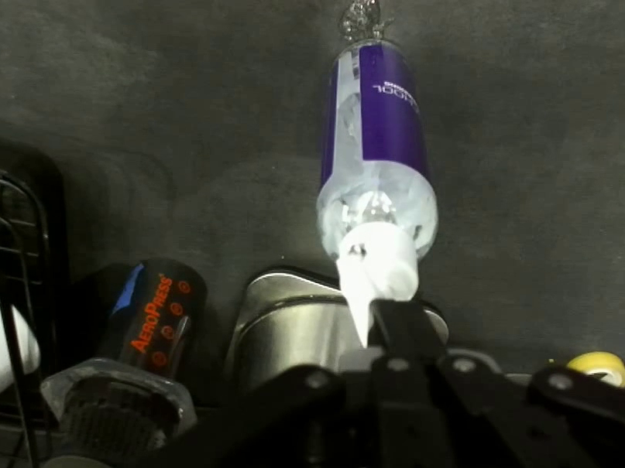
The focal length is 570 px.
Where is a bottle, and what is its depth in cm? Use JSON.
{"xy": [377, 206], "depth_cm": 20.3}
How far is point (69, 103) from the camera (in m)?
0.36
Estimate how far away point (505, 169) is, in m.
0.36
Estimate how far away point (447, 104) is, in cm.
33.3
